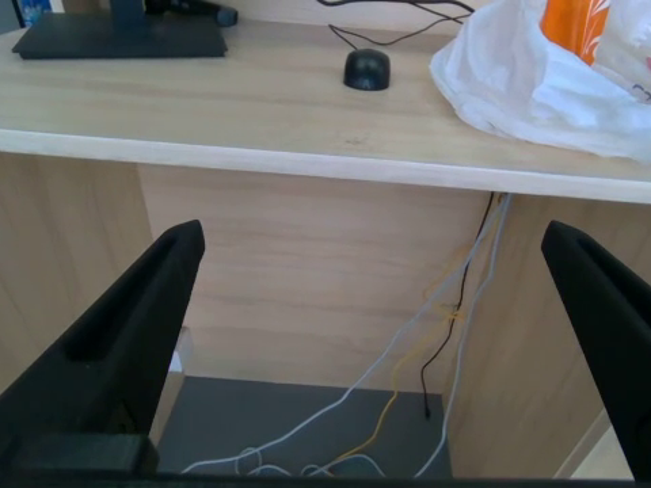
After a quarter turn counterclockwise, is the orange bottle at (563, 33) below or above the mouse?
above

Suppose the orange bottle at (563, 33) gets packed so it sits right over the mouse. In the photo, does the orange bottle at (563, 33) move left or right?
left

